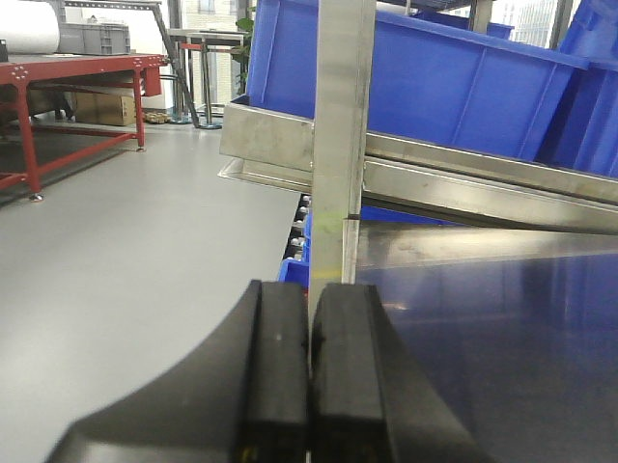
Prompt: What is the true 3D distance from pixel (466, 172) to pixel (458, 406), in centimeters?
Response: Around 39.1 cm

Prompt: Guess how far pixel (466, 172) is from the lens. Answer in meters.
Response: Around 0.629 m

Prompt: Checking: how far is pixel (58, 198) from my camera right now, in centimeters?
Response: Around 268.4 cm

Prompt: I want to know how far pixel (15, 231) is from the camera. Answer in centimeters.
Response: Around 225.7 cm

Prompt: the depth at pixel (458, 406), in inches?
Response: Around 11.8 in

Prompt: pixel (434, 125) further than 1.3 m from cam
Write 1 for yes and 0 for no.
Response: 0

